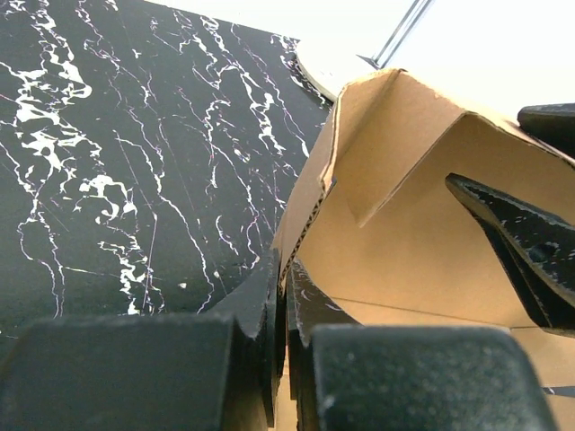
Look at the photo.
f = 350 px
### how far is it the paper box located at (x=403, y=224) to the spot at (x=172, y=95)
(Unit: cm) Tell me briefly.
Estimated: 27.5 centimeters.

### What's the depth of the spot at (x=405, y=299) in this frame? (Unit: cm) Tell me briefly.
Depth: 27.0 centimeters.

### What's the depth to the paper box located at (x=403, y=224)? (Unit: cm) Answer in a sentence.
It's 22.2 centimeters away.

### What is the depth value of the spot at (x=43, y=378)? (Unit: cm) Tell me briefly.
Depth: 3.3 centimeters.

